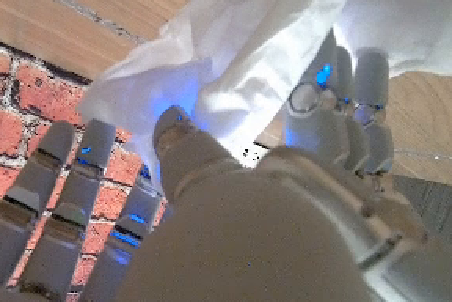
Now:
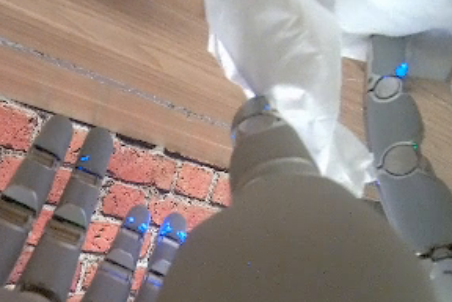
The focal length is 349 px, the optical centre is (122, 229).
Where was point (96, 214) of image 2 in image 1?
[19, 160]
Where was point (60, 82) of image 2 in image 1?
out of view
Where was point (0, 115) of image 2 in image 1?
out of view
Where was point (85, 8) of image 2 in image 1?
out of view
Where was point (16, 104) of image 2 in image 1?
out of view
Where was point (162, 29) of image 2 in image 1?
out of view
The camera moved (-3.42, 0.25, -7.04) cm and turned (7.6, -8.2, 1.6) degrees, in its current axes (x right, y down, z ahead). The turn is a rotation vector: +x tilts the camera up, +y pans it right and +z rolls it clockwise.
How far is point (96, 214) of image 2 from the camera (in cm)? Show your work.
Same point in image 1: (19, 160)
Lens distortion: small, but non-square pixels can throw off triangulation
Depth by eye ≈ 64.6 cm
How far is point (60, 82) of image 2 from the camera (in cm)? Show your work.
Same point in image 1: out of view, so can't triangulate
Depth by eye ≈ 37.1 cm
